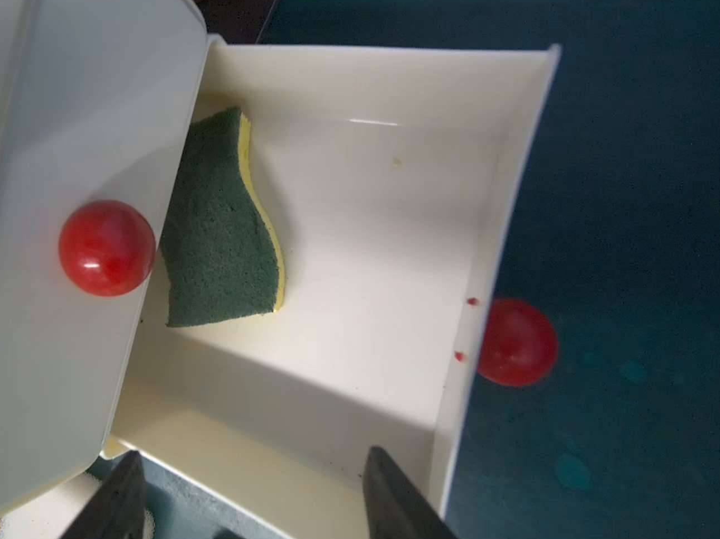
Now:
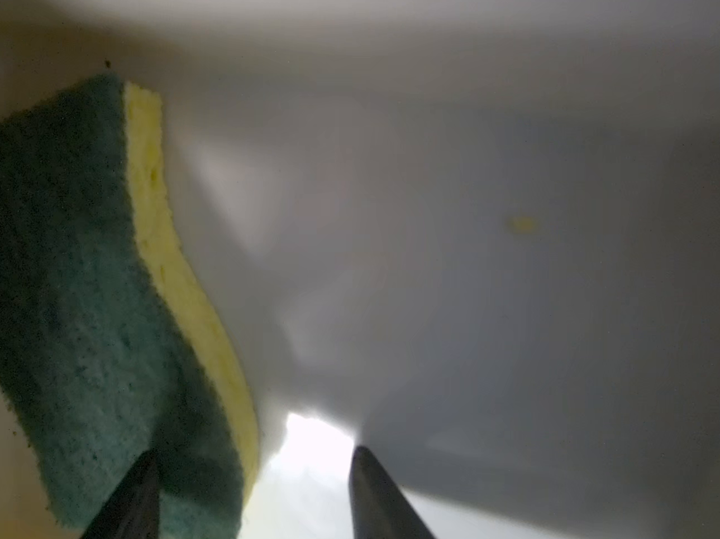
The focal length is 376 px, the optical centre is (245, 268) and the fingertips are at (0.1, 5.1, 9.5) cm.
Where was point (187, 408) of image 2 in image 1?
[256, 236]
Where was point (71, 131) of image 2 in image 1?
[219, 127]
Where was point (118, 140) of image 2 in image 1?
[236, 131]
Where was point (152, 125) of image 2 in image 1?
[246, 133]
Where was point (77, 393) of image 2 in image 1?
[201, 242]
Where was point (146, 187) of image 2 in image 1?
[243, 154]
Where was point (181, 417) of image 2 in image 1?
[252, 242]
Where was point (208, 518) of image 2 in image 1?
[262, 296]
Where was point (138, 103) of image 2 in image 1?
[244, 122]
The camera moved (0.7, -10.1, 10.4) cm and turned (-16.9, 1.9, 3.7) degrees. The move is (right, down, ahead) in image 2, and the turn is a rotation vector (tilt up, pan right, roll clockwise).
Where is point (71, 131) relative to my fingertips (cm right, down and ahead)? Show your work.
Match in image 1: (219, 127)
Lens distortion: small, but non-square pixels can throw off triangulation
Depth: about 9.0 cm
Right of the camera: about -4.2 cm
Down from the camera: about -3.1 cm
From the fingertips = (right, down, depth) - fingertips = (-4.2, -3.1, 9.0) - (0.1, 5.1, 9.5) = (-4.3, -8.2, -0.5) cm
Between the fingers? no
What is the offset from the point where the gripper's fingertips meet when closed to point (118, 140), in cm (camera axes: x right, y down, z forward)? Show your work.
Match in image 1: (236, 131)
Lens distortion: small, but non-square pixels can throw off triangulation
Depth: about 8.8 cm
Right of the camera: about -3.0 cm
Down from the camera: about -2.8 cm
From the fingertips = (right, down, depth) - fingertips = (-3.0, -2.8, 8.8) - (0.1, 5.1, 9.5) = (-3.1, -7.9, -0.7) cm
Between the fingers? no
